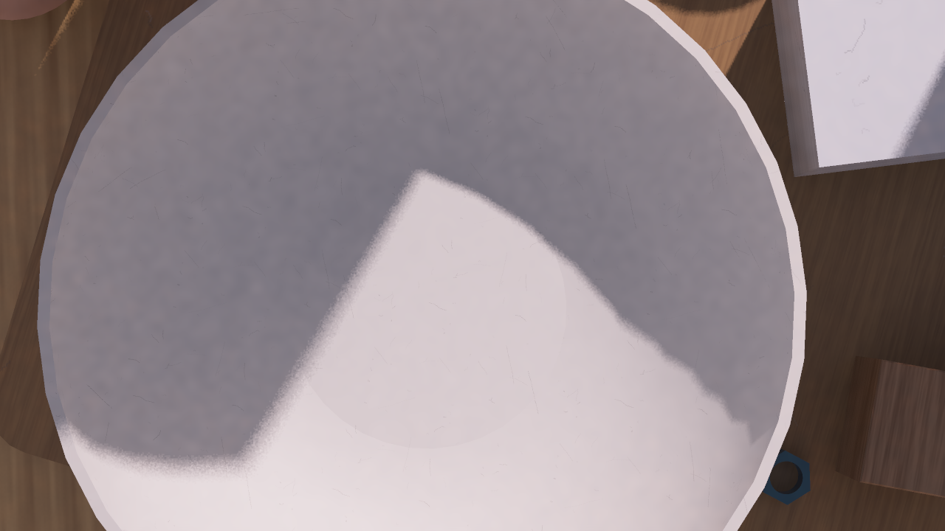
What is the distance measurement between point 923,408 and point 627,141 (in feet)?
0.341

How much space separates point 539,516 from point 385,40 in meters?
0.134

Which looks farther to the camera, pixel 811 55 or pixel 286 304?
pixel 286 304

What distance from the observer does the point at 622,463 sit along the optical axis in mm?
489

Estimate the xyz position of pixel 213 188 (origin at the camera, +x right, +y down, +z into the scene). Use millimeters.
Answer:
(-69, -21, 491)

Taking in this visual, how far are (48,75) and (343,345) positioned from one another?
11.1 centimetres

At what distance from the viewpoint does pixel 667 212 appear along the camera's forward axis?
48.8 centimetres

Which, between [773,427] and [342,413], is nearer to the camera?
[773,427]

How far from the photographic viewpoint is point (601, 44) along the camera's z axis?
1.559ft

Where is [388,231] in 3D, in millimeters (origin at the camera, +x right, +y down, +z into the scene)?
(-23, -9, 501)

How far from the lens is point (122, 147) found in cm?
46.6

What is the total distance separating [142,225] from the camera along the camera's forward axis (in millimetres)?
481

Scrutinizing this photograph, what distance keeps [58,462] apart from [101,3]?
0.419 feet

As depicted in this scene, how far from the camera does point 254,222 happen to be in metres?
0.499

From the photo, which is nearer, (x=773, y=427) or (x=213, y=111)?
(x=773, y=427)

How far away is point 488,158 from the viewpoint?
50.0 centimetres

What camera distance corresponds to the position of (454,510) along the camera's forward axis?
1.627ft
